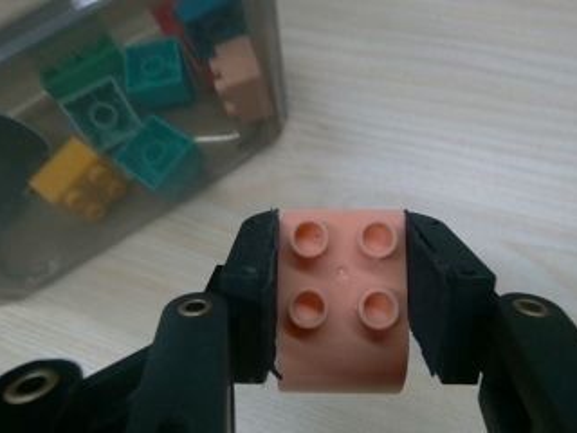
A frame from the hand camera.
[request] I'm wondering how far the bare worktop located at (x=509, y=136) is from the salmon-pink brick located at (x=341, y=298).
A) 163 millimeters
B) 343 millimeters
C) 720 millimeters
D) 78 millimeters
[reply] A
[request] I'm wondering how far the spot at pixel (x=522, y=24) is from the spot at pixel (x=74, y=183).
A) 143 millimeters
B) 256 millimeters
[reply] B
[request] I'm wondering how far the spot at pixel (x=527, y=230) is from the spot at pixel (x=334, y=224).
A) 80 millimeters
B) 132 millimeters
C) 49 millimeters
[reply] B
[request] I'm wondering how far the spot at pixel (x=154, y=305) is from the spot at pixel (x=330, y=89).
A) 250 millimeters
B) 98 millimeters
C) 61 millimeters
D) 156 millimeters
[reply] D
[request] What's farther from the viewpoint: the salmon-pink brick located at (x=341, y=298) or the spot at pixel (x=527, y=230)?
A) the spot at pixel (x=527, y=230)
B) the salmon-pink brick located at (x=341, y=298)
[reply] A
[request] Is the spot at pixel (x=522, y=24) in front of the spot at pixel (x=258, y=228), as seen from the camera?
A) Yes
B) No
[reply] B
[request] Find the distance between the bare worktop located at (x=509, y=136) and the camera.
A) 127 millimeters
B) 204 millimeters
C) 328 millimeters
D) 528 millimeters
[reply] B
[request] I need to know: is the spot at pixel (x=154, y=305) over 500 millimeters from the camera?
A) No
B) Yes
[reply] A
